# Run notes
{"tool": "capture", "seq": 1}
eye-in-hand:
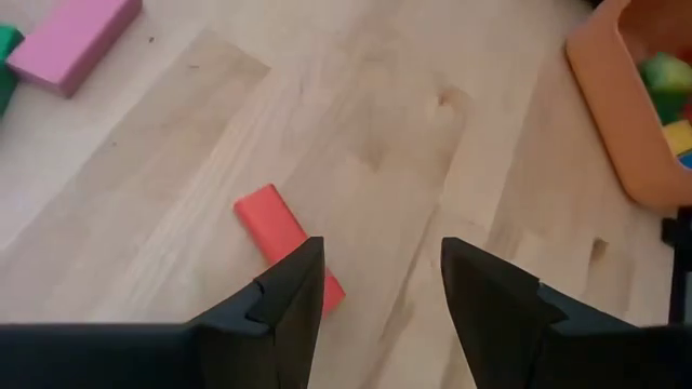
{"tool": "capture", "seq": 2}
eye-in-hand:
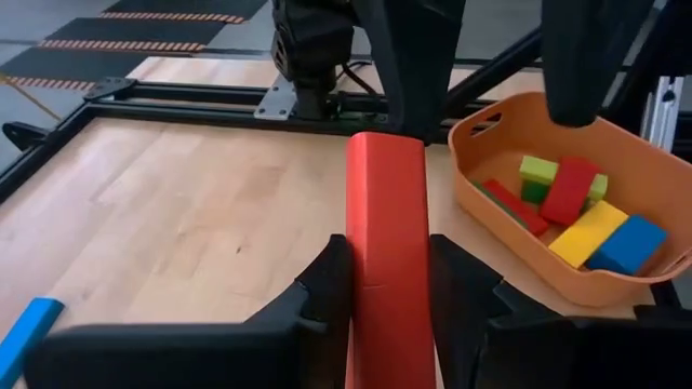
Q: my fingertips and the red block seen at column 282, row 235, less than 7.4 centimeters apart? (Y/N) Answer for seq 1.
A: N
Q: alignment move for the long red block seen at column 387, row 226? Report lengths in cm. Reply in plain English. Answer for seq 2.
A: Roughly 0.1 centimeters right and 1.4 centimeters up.
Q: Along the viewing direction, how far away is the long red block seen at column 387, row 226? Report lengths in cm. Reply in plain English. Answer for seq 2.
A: Around 9.9 centimeters.
